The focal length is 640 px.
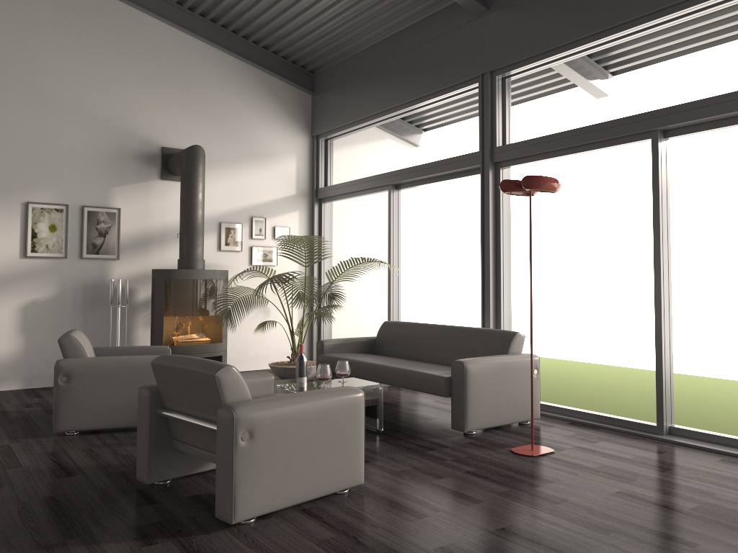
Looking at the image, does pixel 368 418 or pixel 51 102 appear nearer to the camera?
pixel 368 418

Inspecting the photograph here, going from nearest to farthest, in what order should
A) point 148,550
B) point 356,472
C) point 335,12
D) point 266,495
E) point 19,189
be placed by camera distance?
point 148,550 → point 266,495 → point 356,472 → point 19,189 → point 335,12

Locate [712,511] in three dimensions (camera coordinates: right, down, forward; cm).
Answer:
(165, 125, 308)

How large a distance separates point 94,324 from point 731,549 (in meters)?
6.24

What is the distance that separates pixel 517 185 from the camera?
166 inches

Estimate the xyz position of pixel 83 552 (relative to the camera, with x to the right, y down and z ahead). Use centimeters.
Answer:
(-115, 122, 258)

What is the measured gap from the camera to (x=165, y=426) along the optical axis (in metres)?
3.43

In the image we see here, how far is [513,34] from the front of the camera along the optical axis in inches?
225

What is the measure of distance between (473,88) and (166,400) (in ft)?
14.3

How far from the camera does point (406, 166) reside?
9.56 m

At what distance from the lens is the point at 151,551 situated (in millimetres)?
2591

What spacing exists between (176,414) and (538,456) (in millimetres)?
2250

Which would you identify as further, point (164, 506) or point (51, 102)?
point (51, 102)

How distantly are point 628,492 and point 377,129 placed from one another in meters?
6.77

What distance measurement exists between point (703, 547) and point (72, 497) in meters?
2.95

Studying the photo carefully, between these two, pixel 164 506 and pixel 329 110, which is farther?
pixel 329 110

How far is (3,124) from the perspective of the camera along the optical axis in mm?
6526

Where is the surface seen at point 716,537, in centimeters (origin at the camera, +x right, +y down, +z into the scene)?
(150, 124, 276)

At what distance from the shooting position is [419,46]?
6.80m

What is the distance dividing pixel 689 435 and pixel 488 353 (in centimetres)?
153

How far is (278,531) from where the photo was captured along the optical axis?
111 inches

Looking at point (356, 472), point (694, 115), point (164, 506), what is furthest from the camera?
point (694, 115)

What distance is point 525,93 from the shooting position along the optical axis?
7932mm
